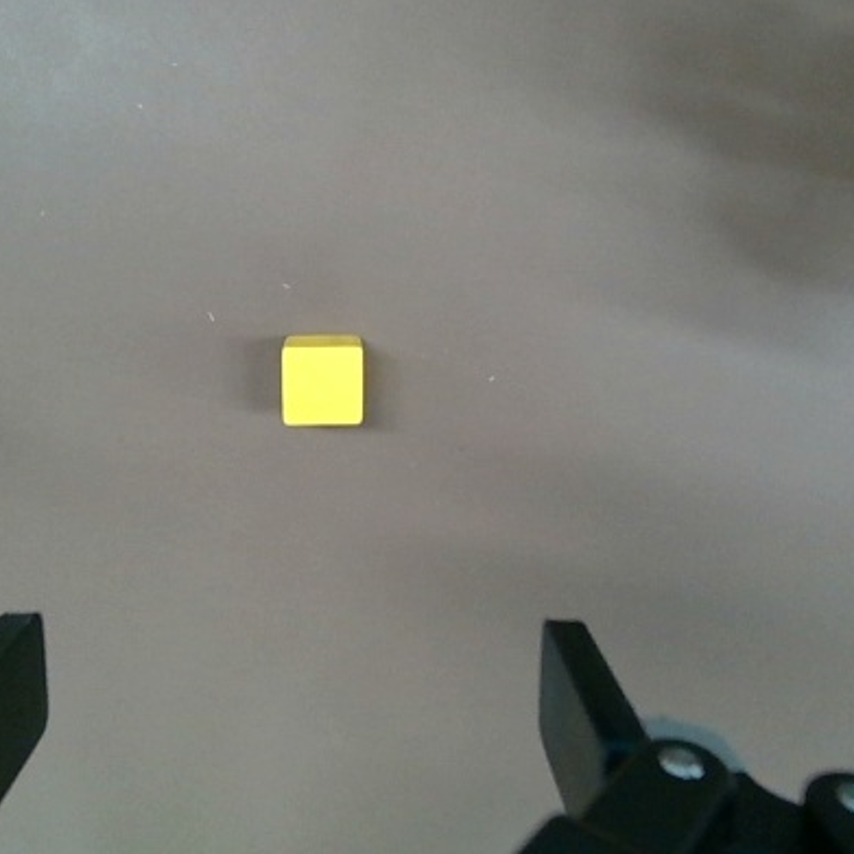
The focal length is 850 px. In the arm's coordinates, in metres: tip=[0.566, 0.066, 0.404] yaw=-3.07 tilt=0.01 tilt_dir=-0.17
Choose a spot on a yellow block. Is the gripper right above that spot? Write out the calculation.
Yellow block: pixel (324, 378)
Going straight down, the gripper lands at: (338, 364)
Error right in the picture ≈ -0.009 m
Error up in the picture ≈ -0.008 m
Picture right, in the arm's axes = (cos(yaw), sin(yaw)) = (cos(-3.07), sin(-3.07)) = (-0.997, -0.072)
Picture up, in the arm's axes = (-sin(yaw), cos(yaw)) = (0.072, -0.997)
Move = error right × picture right + error up × picture up = -0.009 × (-0.997, -0.072) + (-0.008) × (0.072, -0.997) = (0.008, 0.009) m
New position = tip + move = (0.566, 0.066) + (0.008, 0.009) = (0.574, 0.075) m
Length of the move = √(0.008² + 0.009²) = 0.012 m
Lined up (within 0.02 m)? 0.012 < 0.02, so yes
